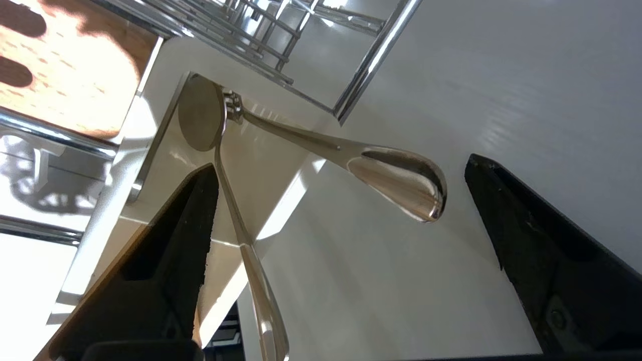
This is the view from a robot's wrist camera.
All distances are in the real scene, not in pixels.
How far does pixel (81, 217) sit from pixel (48, 255)?
Answer: 12.4cm
Would you say pixel (49, 275) or pixel (19, 184) is farther from the camera?
Answer: pixel (49, 275)
How far does pixel (81, 217) lie from the point of view of this shot?
Answer: 74.9cm
I'd like the distance from the camera to pixel (88, 189).
Answer: 72.1cm
Taking depth into account, what's the distance between pixel (47, 178) and pixel (52, 271)?
Answer: 25.1cm
Camera distance of pixel (48, 255)?
Answer: 76.3cm
Report the depth value at pixel (52, 271).
Answer: 78.3cm
Where along the depth axis is pixel (47, 178), counting from the camera?
Answer: 68.3cm
